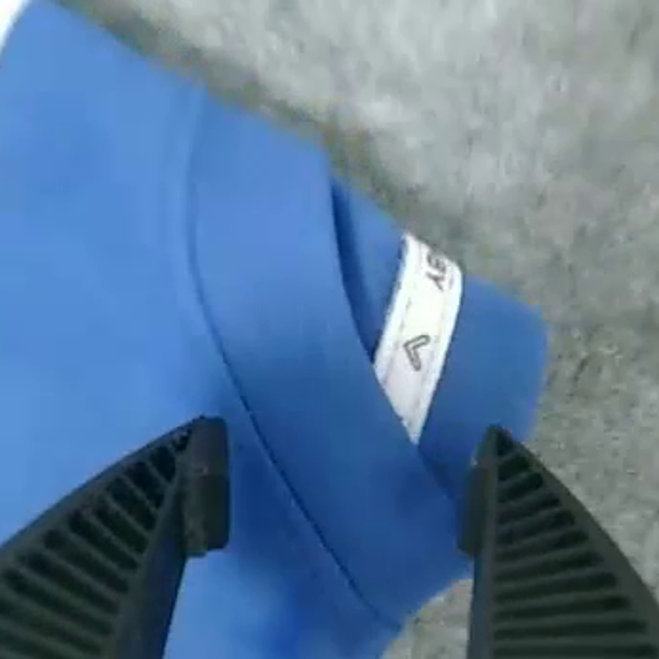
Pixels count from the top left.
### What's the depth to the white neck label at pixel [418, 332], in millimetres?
The white neck label at pixel [418, 332] sits about 136 mm away.

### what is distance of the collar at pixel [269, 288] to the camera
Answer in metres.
0.134 m, roughly.

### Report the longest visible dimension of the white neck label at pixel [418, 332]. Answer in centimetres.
It measures roughly 2.6 cm.

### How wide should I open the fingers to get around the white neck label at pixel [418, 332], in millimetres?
Somewhere near 11 mm.

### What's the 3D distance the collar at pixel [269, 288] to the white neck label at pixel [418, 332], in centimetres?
I get 2.5 cm.

